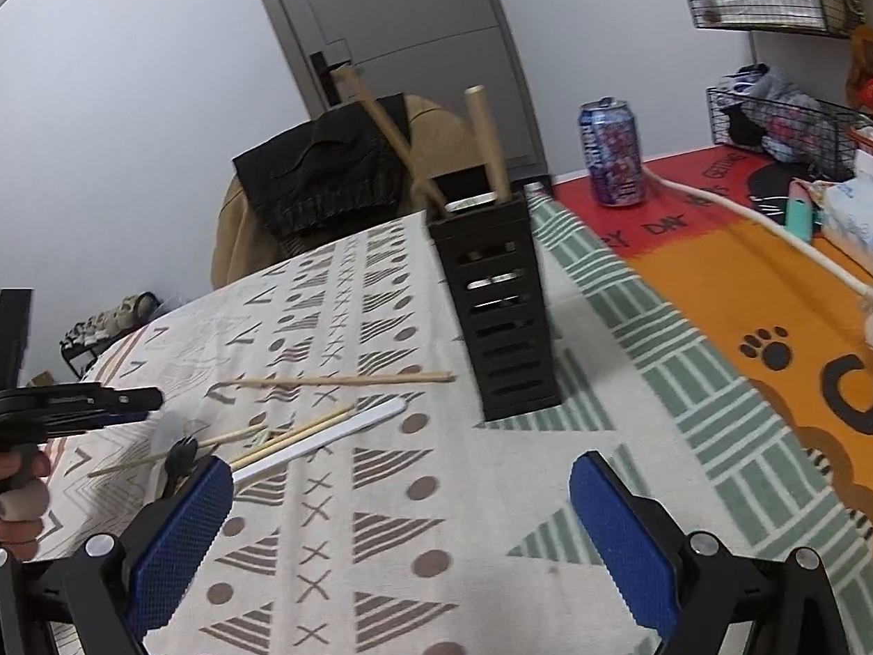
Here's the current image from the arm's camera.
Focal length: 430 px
The black slotted holder has a width of 4.3 cm.
From where the picture was taken, the black slotted holder is about 18.0 cm away.
From where the picture was taken, the chopstick seen at [230, 435] is about 30.1 cm away.
